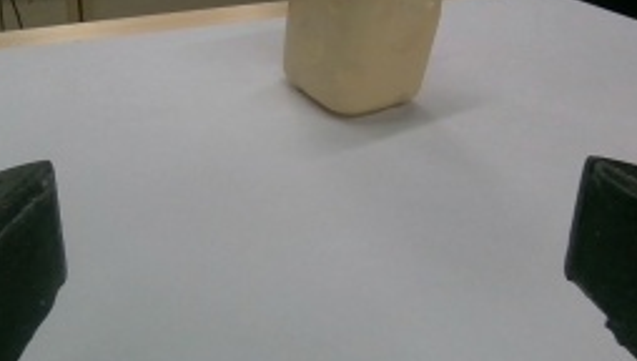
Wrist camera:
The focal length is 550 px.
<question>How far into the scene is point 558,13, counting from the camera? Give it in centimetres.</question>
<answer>64.0</answer>
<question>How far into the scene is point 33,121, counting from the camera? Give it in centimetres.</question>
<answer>31.2</answer>
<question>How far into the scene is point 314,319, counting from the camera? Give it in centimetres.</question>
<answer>22.5</answer>
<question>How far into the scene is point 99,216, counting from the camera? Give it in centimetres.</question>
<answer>25.4</answer>
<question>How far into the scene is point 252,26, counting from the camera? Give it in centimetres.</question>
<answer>48.7</answer>
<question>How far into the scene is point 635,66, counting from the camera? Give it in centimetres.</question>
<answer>52.2</answer>
